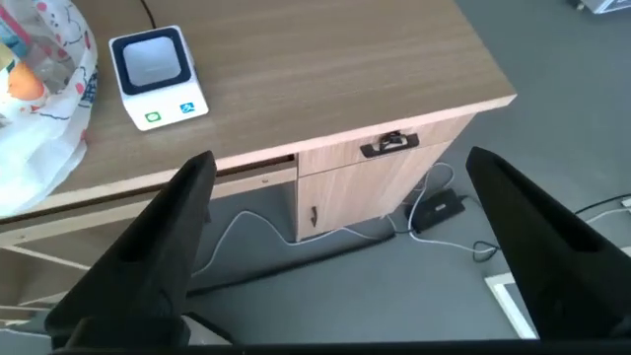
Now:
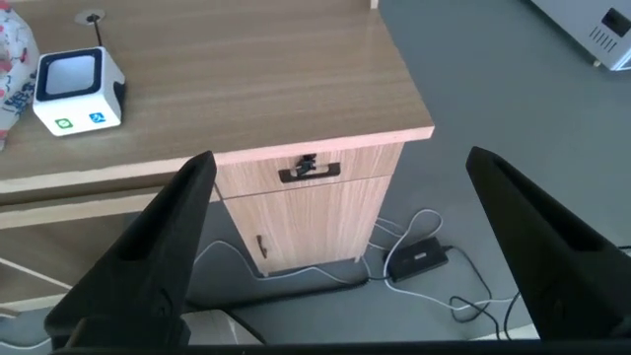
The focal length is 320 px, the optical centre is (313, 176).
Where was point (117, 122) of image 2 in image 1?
[206, 111]
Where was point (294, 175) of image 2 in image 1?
[376, 149]
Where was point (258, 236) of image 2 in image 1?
[314, 207]
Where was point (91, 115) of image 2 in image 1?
[181, 106]
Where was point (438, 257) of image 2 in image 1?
[456, 207]
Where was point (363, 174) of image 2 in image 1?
[431, 142]
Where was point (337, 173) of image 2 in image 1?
[417, 144]
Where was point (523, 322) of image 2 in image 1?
hidden
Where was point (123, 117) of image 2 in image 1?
[209, 105]
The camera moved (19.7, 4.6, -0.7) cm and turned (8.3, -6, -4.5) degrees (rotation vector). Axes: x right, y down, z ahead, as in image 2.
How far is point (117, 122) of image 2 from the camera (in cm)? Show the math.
Match in image 1: (206, 111)
Lens distortion: small
Corrected for the turn = (206, 111) rotated by (-8.3, 6, 4.5) degrees = (247, 153)
Shift in x = 247 - 117 = 130 px
Pixels from centre = 247 - 313 = -66 px
Depth = (focal length * move right - pixels from centre * move ahead) / shift = (320 * 19.7 - (-66) * (-0.7)) / 130 = (6304 - 46.2) / 130 = 6257.8 / 130 = 48.1 cm
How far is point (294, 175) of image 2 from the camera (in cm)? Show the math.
Match in image 1: (376, 149)
Lens distortion: small
Corrected for the turn = (376, 149) rotated by (-8.3, 6, 4.5) degrees = (412, 202)
Shift in x = 412 - 294 = 118 px
Pixels from centre = 412 - 313 = 99 px
Depth = (focal length * move right - pixels from centre * move ahead) / shift = (320 * 19.7 - 99 * (-0.7)) / 118 = (6304 - (-69.3)) / 118 = 6373.3 / 118 = 54.0 cm
